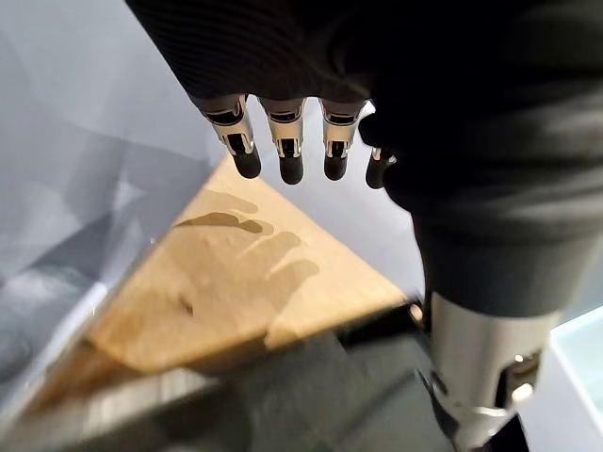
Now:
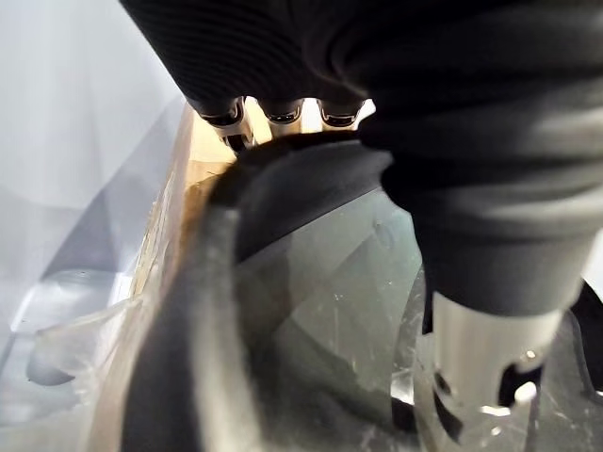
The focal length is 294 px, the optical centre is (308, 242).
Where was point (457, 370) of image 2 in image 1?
on the gripper
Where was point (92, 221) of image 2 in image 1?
[84, 232]
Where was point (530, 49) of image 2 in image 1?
on the gripper
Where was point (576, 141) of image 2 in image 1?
on the gripper
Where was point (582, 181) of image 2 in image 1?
on the gripper
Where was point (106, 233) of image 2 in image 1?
[92, 245]
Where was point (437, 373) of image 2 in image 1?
on the gripper
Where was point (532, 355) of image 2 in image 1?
on the gripper
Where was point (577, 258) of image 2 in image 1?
on the gripper
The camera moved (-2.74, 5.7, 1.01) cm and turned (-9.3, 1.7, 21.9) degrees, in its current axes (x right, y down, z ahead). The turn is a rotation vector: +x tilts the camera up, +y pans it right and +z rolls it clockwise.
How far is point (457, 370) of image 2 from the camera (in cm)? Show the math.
Match in image 1: it moves with the camera, so can't triangulate
Depth ≈ 7.3 cm
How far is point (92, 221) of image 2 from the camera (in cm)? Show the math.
Match in image 1: (84, 232)
Lens distortion: small
With the camera's turn undone = (84, 232) rotated by (9.3, -1.7, -21.9) degrees = (75, 272)
Disparity in y = 272 - 221 = 51 px
Pixels from centre = 272 - 242 = 30 px
Depth = (focal length × move down - pixels from centre × move ahead) / disparity = (294 × 5.7 - 30 × 1.01) / 51 = (1675.8 - 30.3) / 51 = 1645.5 / 51 = 32.3 cm
